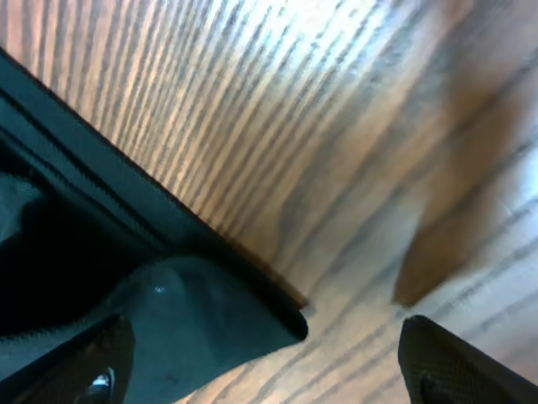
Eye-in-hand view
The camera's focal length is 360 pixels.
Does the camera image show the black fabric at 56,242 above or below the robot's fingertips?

In the camera image, the black fabric at 56,242 is above the robot's fingertips.

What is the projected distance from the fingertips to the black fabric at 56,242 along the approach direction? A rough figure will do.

To be level with the black fabric at 56,242, the gripper must still advance 4 cm.

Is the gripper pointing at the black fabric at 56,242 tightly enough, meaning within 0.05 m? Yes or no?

No

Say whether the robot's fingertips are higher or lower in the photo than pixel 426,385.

In the photo, the robot's fingertips appear higher than pixel 426,385.

